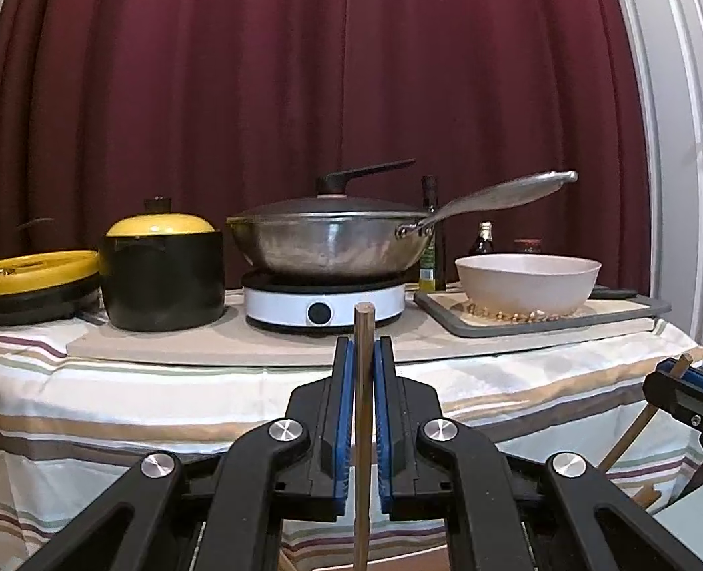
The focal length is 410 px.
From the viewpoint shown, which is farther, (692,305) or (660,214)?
(660,214)

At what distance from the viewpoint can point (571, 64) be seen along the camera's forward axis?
820 millimetres

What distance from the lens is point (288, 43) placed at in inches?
34.08

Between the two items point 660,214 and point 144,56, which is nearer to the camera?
point 144,56

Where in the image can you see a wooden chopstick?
[362, 459]

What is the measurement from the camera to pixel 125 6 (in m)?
0.73

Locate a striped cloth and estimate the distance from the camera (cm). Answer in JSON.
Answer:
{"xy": [110, 405], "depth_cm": 41.4}

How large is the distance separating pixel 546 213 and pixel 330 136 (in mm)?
580

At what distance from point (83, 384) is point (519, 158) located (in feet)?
3.32

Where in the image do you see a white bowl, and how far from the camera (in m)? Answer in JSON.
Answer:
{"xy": [528, 281], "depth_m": 0.509}

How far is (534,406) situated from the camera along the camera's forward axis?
43.7cm

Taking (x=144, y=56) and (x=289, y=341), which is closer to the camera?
(x=289, y=341)

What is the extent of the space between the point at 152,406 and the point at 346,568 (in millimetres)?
283

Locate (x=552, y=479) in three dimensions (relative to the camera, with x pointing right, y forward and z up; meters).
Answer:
(0.037, 0.064, -0.037)

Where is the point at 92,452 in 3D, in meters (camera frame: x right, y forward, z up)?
(-0.319, 0.406, -0.214)

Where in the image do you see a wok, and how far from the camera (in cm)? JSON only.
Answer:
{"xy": [330, 238], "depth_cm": 50.8}

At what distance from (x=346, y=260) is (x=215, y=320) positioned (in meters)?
0.26

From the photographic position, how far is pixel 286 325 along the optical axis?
0.56m

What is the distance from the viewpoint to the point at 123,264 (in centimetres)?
54.6

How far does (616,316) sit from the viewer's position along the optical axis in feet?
1.80

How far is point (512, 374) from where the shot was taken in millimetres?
473
